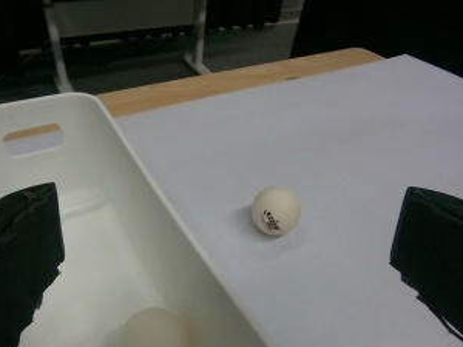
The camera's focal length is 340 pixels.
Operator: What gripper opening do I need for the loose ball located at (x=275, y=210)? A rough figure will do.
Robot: The real width of the loose ball located at (x=275, y=210) is roughly 4 centimeters.
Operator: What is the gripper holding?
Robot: Nothing
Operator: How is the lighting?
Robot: Somewhat dim
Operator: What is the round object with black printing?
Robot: A ping pong ball
